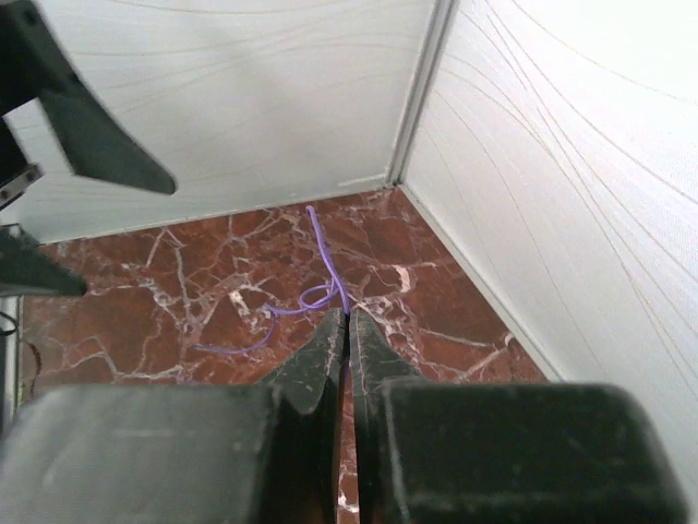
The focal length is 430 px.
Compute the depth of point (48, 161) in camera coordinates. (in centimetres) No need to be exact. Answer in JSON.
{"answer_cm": 64}
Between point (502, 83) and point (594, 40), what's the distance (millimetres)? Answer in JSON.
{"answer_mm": 157}
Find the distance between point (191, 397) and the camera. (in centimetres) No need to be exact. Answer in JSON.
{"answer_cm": 3}
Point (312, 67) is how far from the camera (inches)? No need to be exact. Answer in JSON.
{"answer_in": 28}
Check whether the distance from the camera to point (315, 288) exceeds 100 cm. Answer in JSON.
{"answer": false}
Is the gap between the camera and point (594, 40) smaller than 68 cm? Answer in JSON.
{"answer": true}
